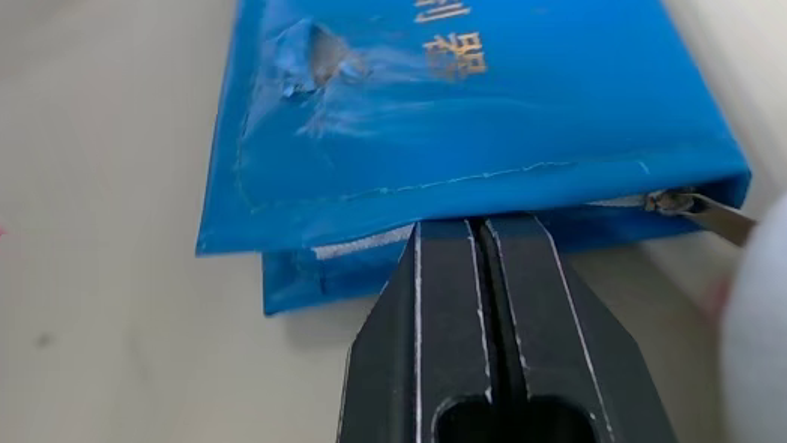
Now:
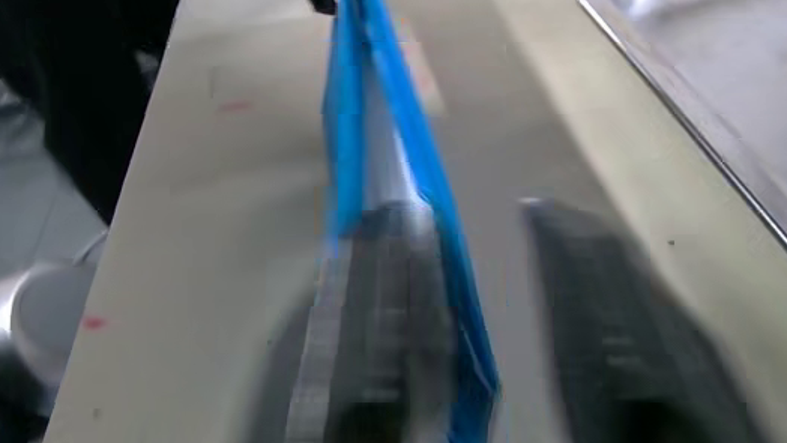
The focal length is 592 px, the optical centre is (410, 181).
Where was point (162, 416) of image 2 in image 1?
[158, 317]
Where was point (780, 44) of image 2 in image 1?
out of view
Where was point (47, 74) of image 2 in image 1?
out of view
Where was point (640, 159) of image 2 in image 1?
out of view
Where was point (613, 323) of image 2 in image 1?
on the gripper
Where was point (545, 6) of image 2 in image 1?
out of view
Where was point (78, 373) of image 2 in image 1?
out of view
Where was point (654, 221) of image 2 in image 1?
out of view
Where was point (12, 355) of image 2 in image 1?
out of view
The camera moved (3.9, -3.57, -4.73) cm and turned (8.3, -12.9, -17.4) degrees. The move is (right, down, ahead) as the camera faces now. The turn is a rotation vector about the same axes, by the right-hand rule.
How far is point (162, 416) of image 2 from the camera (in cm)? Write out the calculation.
Same point in image 1: (158, 317)
Lens distortion: small
Without the rotation = (158, 317) rotated by (-8.3, 12.9, 17.4) degrees = (257, 336)
Parallax in x = 257 - 162 = 95 px
Pixels from centre = 257 - 410 = -153 px
Depth = (focal length * move right - pixels from centre * move ahead) / parallax = (592 * 3.9 - (-153) * (-4.73)) / 95 = (2308.8 - 723.69) / 95 = 1585.11 / 95 = 16.7 cm
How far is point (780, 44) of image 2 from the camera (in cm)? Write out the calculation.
Same point in image 1: out of view, so can't triangulate
Depth ≈ 23.5 cm
